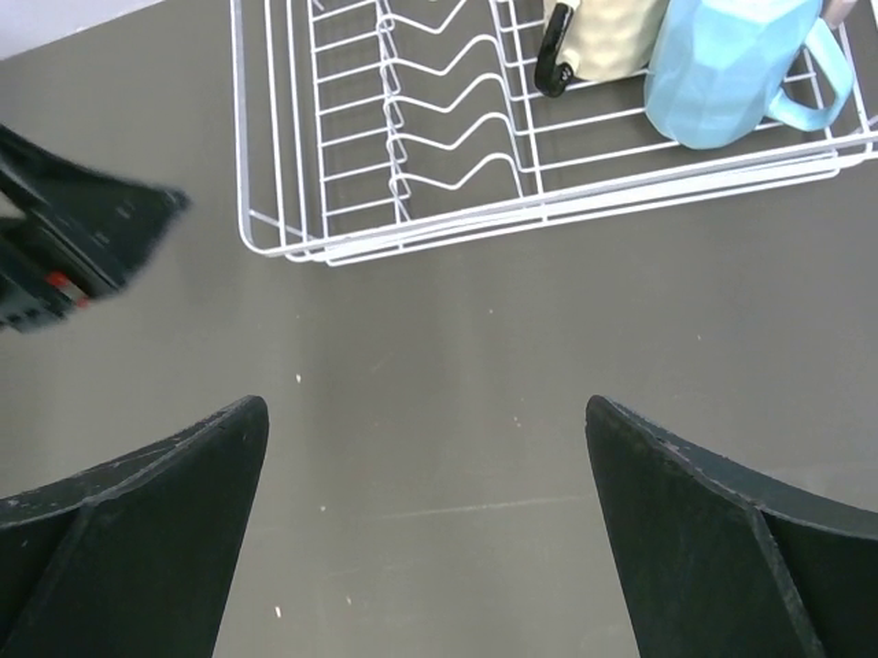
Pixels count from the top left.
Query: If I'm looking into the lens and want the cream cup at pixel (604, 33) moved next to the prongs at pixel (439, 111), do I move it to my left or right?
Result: Right
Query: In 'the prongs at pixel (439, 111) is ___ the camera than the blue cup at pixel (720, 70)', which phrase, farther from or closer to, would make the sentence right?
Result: Farther from
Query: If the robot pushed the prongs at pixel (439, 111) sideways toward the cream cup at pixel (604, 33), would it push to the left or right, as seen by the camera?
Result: Right
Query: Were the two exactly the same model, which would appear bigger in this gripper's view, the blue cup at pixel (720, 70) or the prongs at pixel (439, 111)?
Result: The blue cup
